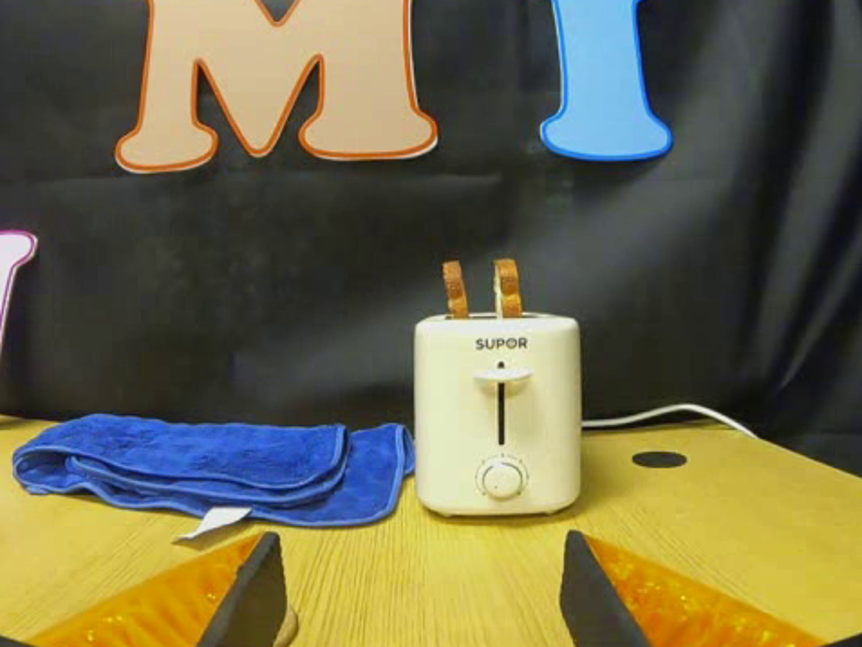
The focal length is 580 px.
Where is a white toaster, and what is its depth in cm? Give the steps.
Location: (497, 364)
Endpoints: (414, 414), (579, 414)
Size in pixels = 579 - 414 = 165 px
Actual size ~ 12.5 cm
Depth = focal length * actual size / size in pixels = 580 * 12.5 / 165 = 43.9 cm
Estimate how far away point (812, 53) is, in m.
0.644
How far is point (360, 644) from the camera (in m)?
0.245
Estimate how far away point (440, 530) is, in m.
0.401
